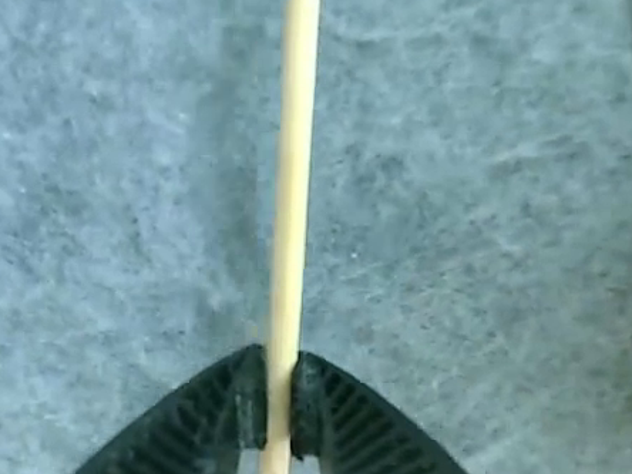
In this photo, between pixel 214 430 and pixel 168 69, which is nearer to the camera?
pixel 214 430

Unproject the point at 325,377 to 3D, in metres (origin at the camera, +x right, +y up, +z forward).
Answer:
(0.002, -0.025, 0.113)

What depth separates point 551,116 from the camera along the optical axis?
0.439 feet

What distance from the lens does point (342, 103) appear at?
0.130 metres

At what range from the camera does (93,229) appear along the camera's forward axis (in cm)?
13.0

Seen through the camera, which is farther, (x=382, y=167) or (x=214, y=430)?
(x=382, y=167)

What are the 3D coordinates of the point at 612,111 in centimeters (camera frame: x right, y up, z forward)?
(6.2, 2.6, 13.5)

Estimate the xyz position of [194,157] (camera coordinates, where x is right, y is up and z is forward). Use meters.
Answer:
(-0.025, 0.016, 0.130)

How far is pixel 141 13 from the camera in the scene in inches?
4.96

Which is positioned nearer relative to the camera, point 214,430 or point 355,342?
point 214,430

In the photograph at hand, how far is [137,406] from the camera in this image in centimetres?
13.5

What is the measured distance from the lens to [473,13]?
13.0 centimetres

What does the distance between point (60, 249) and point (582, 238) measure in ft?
0.358

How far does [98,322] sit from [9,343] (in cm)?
1.8

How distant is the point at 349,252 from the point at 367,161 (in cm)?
1.9

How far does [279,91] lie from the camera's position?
12.9cm

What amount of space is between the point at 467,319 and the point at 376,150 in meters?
0.041

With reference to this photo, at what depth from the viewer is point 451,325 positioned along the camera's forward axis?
13.8 centimetres

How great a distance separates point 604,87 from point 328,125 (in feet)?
0.191

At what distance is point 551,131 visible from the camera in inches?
5.29

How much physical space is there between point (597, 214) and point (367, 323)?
54 mm
